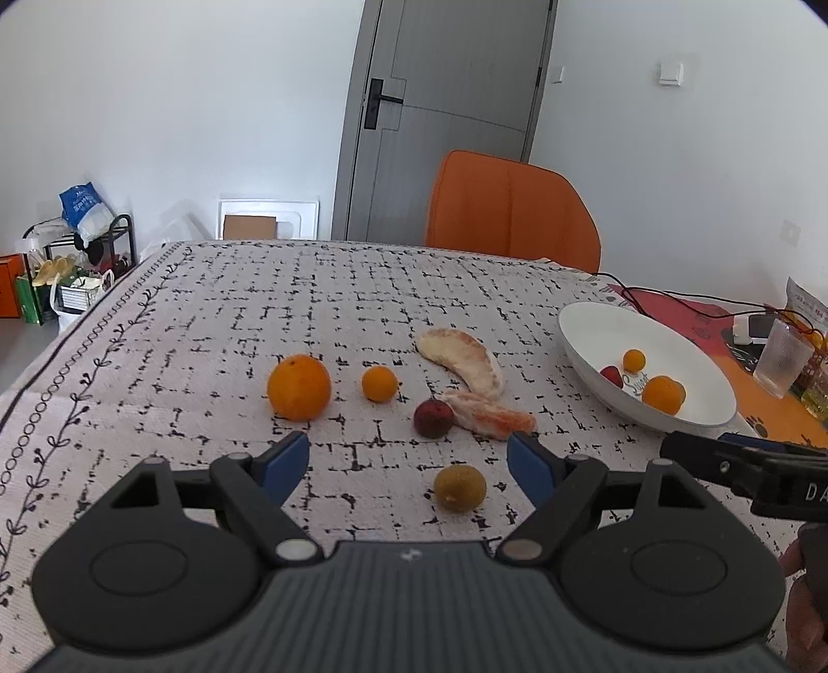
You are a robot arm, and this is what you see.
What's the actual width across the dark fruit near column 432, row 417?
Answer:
about 2.5 centimeters
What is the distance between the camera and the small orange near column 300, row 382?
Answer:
about 22.6 centimeters
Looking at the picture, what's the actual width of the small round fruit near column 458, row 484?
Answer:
about 2.8 centimeters
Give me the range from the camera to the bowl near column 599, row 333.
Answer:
about 37.8 centimeters
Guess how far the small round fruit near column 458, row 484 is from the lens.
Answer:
about 19.0 centimeters
